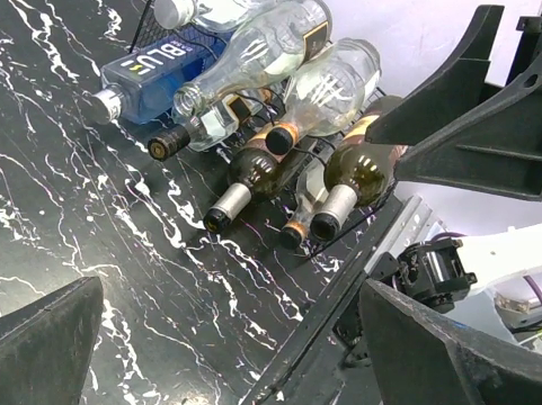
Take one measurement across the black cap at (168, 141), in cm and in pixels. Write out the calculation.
True size ≈ 5.1 cm
Edges: (151, 154), (186, 129)
Size in the image = √((186 - 151)² + (154 - 129)²) = 43 px
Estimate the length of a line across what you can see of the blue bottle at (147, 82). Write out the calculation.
True size ≈ 7.6 cm
Edges: (132, 52), (163, 111)
Size in the image = √((163 - 132)² + (111 - 52)²) = 67 px
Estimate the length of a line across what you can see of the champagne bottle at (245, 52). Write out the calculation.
True size ≈ 7.0 cm
Edges: (233, 34), (267, 85)
Size in the image = √((267 - 233)² + (85 - 34)²) = 61 px
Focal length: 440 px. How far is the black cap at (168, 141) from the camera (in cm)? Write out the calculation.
Distance from the camera = focal length × true size / size in the image = 440 × 5.1 / 43 = 52.2 cm
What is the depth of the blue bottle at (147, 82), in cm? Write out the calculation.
Distance from the camera = focal length × true size / size in the image = 440 × 7.6 / 67 = 49.9 cm
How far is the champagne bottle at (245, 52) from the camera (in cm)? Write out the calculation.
Distance from the camera = focal length × true size / size in the image = 440 × 7.0 / 61 = 50.5 cm
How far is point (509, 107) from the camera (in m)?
0.238
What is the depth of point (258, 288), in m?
0.552
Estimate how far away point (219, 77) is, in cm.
46.0
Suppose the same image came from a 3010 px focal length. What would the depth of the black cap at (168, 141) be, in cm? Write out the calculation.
Distance from the camera = focal length × true size / size in the image = 3010 × 5.1 / 43 = 357.0 cm
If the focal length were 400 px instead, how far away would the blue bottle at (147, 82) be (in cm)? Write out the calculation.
Distance from the camera = focal length × true size / size in the image = 400 × 7.6 / 67 = 45.4 cm
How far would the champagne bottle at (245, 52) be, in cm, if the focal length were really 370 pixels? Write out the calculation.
Distance from the camera = focal length × true size / size in the image = 370 × 7.0 / 61 = 42.5 cm
